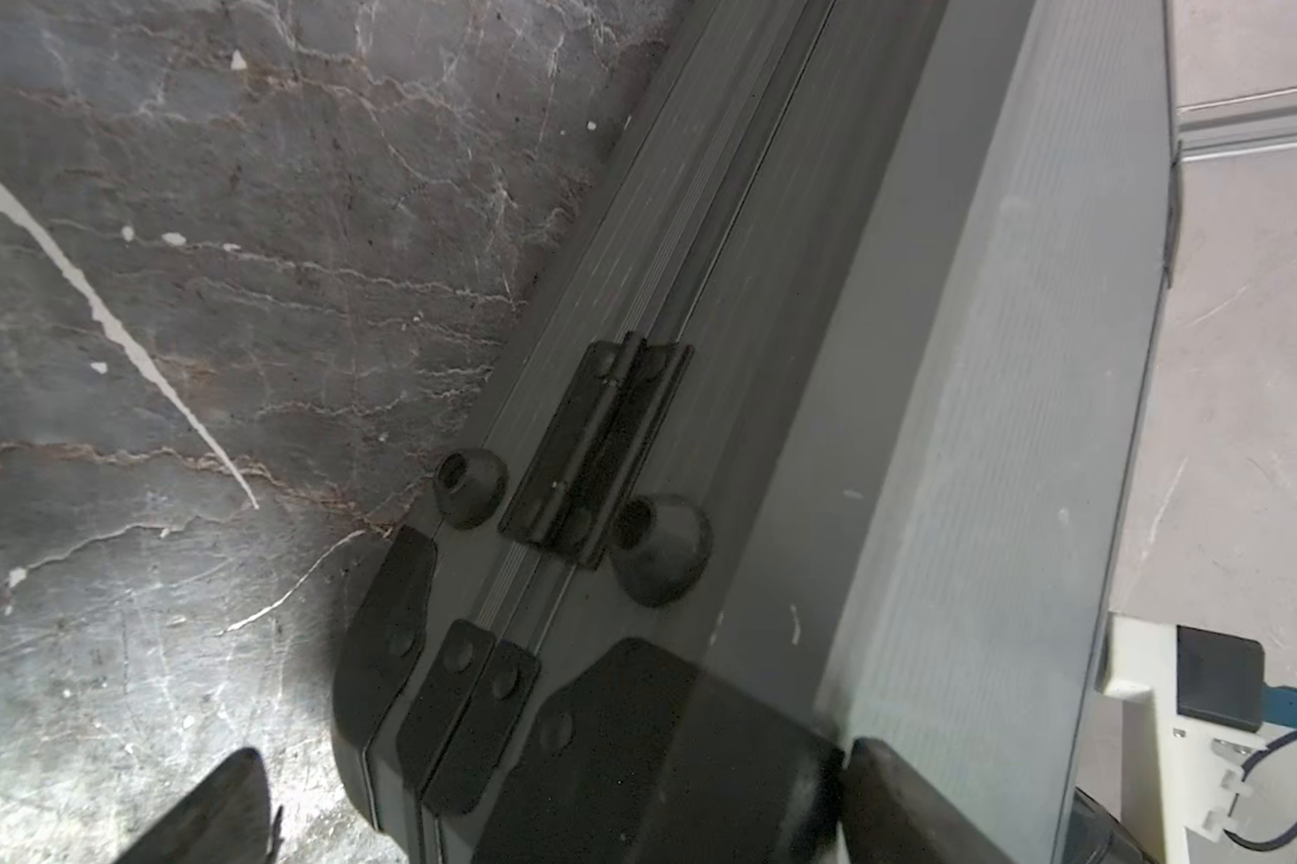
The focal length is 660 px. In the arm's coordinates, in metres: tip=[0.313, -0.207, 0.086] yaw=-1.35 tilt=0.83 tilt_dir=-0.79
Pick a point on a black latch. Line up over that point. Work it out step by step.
Black latch: at (600, 430)
Going straight down, the gripper lands at: (554, 797)
Gap right in the picture ≈ 0.027 m
Gap up in the picture ≈ 0.047 m
Picture right, in the arm's axes = (cos(yaw), sin(yaw)) = (cos(-1.35), sin(-1.35)) = (0.219, -0.976)
Picture up, in the arm's axes = (-sin(yaw), cos(yaw)) = (0.976, 0.219)
Move = gap right * picture right + gap up * picture up = 0.027 * (0.219, -0.976) + 0.047 * (0.976, 0.219) = (0.052, -0.016) m
Goal = tip + move = (0.313, -0.207) + (0.052, -0.016) = (0.365, -0.223) m
Distance to move = sqrt(0.052^2 + (-0.016)^2) = 0.054 m
Already lined up (within 0.02 m)? 0.054 >= 0.02, so no
